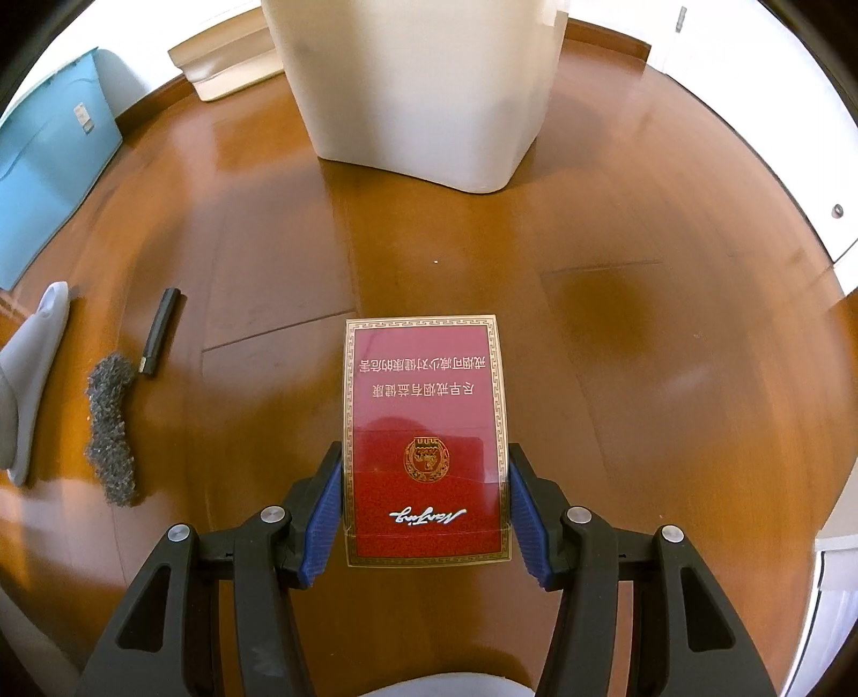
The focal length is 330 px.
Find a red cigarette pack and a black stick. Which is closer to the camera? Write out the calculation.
Red cigarette pack: at (426, 445), depth ≈ 10.4 cm
Black stick: at (160, 331), depth ≈ 20.6 cm
Comparison: 10.4 < 20.6
Answer: red cigarette pack
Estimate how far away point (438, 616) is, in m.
0.150
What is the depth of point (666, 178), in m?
0.271
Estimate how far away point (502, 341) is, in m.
0.205
